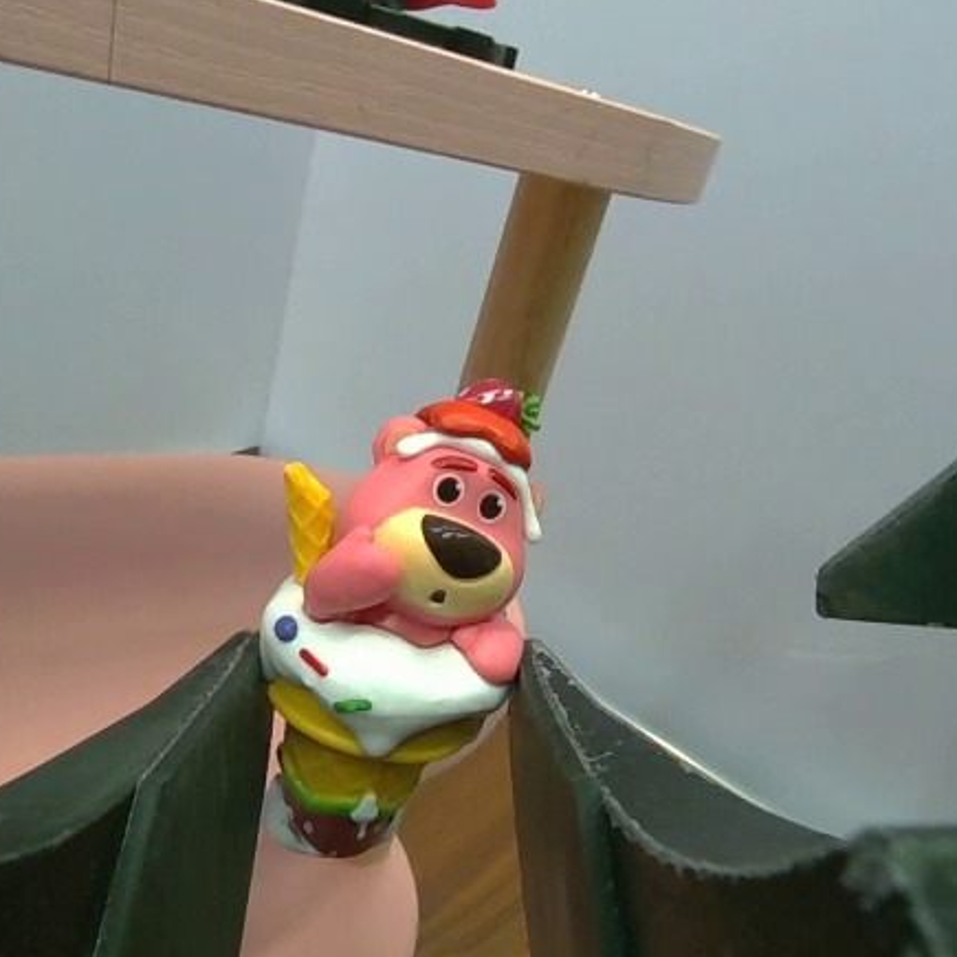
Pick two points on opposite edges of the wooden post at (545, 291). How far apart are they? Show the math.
Real size ≈ 2.8 cm
Edge pixels: (492, 277), (574, 300)
Size in the image = √((574 - 492)² + (300 - 277)²) = 85 px
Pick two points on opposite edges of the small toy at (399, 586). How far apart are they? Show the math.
Real size ≈ 7.4 cm
Edge pixels: (359, 852), (426, 408)
Size in the image = √((426 - 359)² + (852 - 408)²) = 449 px
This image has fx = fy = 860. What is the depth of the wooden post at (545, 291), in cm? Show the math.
Depth = focal length × real size / size in the image = 860 × 2.8 / 85 = 28.3 cm
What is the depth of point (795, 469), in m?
0.551
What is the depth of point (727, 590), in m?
0.596
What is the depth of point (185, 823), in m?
0.094
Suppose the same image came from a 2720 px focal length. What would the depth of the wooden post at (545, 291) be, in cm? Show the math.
Depth = focal length × real size / size in the image = 2720 × 2.8 / 85 = 89.6 cm
